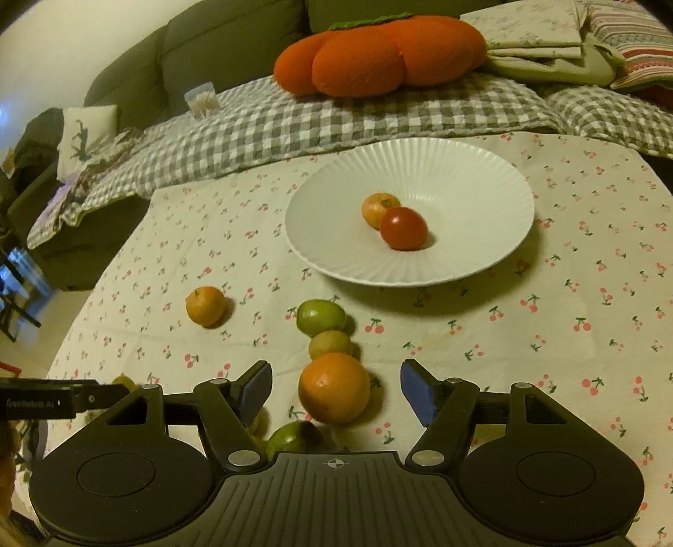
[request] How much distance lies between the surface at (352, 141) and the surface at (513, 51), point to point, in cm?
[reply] 38.6
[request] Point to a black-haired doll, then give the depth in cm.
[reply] Black-haired doll not visible.
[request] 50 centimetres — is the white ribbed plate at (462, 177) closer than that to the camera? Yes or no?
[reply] Yes.
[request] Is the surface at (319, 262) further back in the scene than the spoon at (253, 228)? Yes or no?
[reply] Not in frame.
